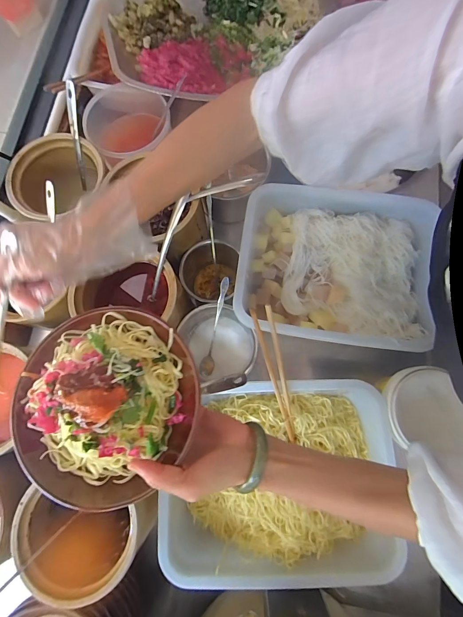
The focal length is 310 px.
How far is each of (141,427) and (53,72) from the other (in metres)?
0.940

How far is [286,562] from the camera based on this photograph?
439 millimetres

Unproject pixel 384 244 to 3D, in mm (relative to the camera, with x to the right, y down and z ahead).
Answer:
(274, -115, 558)

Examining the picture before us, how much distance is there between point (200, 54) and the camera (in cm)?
59.9

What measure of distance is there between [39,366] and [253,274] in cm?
39.6

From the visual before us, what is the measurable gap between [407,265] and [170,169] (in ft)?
1.485

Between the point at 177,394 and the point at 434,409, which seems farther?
the point at 434,409

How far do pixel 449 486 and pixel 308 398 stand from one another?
256 mm

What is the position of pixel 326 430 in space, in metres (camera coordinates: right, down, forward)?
(0.149, 0.191, 0.490)

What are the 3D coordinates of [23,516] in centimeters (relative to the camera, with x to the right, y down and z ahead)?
(-27.3, 27.3, 40.8)

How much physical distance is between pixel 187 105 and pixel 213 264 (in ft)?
0.950

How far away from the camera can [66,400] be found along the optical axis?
0.279m

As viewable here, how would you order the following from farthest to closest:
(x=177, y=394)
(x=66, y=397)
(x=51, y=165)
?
(x=51, y=165), (x=177, y=394), (x=66, y=397)

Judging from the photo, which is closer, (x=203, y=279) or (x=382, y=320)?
(x=382, y=320)

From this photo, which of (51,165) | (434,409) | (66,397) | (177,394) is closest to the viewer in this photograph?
(66,397)

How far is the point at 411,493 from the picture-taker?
11.94 inches

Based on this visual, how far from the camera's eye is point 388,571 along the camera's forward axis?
0.416m

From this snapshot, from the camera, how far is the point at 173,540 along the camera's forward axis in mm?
472

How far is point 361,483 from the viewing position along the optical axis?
0.318 m

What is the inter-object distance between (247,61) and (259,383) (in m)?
0.634

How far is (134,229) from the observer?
33.5cm

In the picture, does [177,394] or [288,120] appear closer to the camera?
[288,120]

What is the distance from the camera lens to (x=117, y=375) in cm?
28.9
